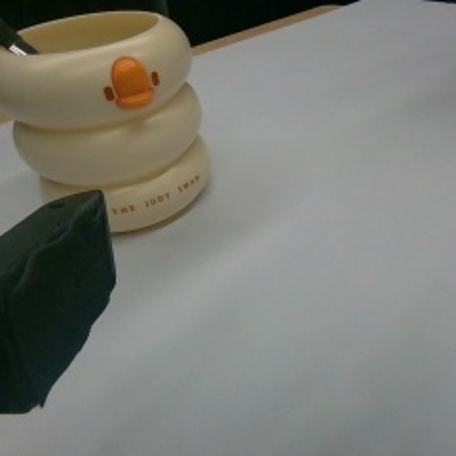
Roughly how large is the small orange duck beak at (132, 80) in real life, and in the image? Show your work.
True size ≈ 2.1 cm
Endpoints: (124, 106), (139, 61)
Size in pixels = √((139 − 124)² + (106 − 61)²) = 47 px
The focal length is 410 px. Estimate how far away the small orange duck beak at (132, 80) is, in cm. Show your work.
Depth = focal length × true size ÷ size in pixels = 410 × 2.1 ÷ 47 = 18.3 cm
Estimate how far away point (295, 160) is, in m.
0.289
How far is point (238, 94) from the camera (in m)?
0.392
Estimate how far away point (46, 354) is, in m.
0.072
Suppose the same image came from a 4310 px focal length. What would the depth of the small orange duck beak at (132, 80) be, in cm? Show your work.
Depth = focal length × true size ÷ size in pixels = 4310 × 2.1 ÷ 47 = 192.6 cm
